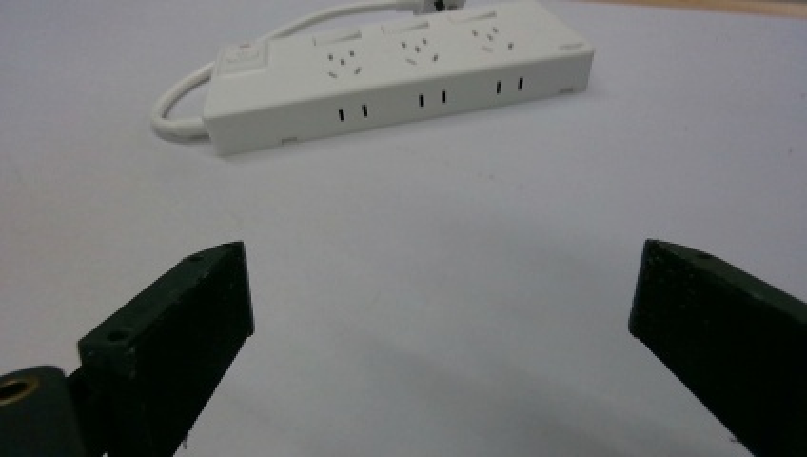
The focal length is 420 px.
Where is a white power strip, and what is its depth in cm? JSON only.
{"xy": [400, 77], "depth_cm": 21.8}
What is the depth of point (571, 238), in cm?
16.5
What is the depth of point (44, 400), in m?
0.051
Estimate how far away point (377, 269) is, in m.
0.162
